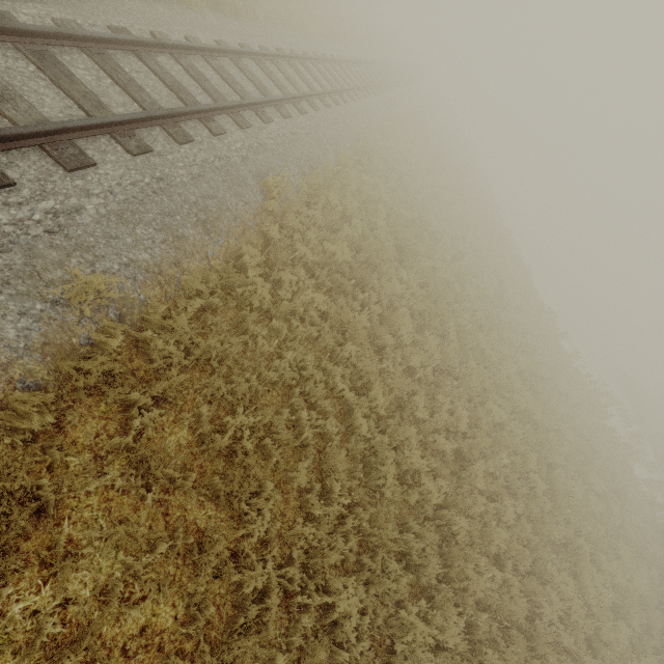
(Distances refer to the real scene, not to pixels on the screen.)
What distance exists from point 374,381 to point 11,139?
20.2 ft

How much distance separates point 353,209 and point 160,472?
8533 millimetres

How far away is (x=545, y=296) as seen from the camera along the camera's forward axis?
30500 millimetres

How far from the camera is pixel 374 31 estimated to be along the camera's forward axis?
33656mm

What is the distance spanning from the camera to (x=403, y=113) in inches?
903

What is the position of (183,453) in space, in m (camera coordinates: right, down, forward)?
(-1.89, 1.55, 4.21)

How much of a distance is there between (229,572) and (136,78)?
7.93 m

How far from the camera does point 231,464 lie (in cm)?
455

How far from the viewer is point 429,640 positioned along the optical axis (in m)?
4.55

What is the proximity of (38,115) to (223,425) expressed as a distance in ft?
15.5

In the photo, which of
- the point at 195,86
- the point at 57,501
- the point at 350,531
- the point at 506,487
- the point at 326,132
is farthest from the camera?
the point at 326,132

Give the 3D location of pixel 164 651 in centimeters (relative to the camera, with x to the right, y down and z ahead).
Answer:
(-165, 314, 327)

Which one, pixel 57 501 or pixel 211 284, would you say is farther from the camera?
pixel 211 284

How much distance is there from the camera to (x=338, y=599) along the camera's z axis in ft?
14.1

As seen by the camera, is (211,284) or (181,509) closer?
(181,509)

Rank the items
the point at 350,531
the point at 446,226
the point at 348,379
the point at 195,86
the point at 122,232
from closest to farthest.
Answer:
the point at 122,232, the point at 350,531, the point at 348,379, the point at 195,86, the point at 446,226

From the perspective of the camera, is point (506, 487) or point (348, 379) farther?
point (506, 487)

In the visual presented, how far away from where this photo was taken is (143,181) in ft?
16.5

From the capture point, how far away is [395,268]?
1080 centimetres

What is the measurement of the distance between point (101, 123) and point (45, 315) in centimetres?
302

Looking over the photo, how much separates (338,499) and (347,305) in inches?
167

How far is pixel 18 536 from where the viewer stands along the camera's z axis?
118 inches

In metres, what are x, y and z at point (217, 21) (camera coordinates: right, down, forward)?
(-3.40, -9.23, 9.86)
